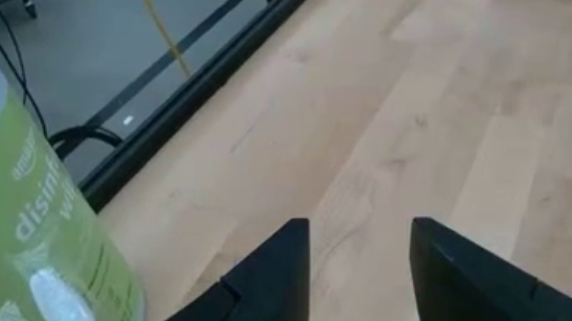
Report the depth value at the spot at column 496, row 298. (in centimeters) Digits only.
6.9
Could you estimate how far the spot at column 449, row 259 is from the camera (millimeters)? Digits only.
83
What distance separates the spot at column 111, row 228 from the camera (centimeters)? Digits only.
39.8
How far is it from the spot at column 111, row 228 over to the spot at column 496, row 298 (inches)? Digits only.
14.5
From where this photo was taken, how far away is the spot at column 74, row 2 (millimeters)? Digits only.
2611
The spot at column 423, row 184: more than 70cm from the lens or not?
No
